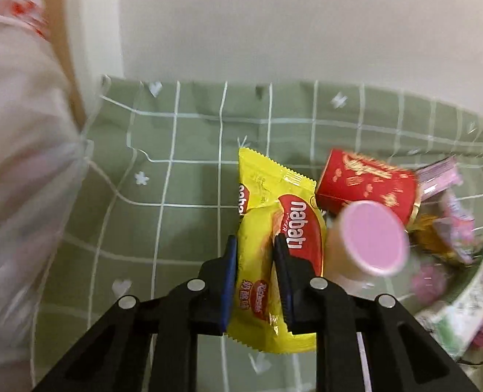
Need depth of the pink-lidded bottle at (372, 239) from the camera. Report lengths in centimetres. 10.7cm
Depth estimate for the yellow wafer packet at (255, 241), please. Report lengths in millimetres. 112mm
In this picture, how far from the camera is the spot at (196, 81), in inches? 7.6in
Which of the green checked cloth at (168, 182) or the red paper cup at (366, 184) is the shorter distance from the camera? the red paper cup
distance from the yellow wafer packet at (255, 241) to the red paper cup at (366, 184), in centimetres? 9.9cm
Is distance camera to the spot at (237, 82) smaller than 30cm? yep
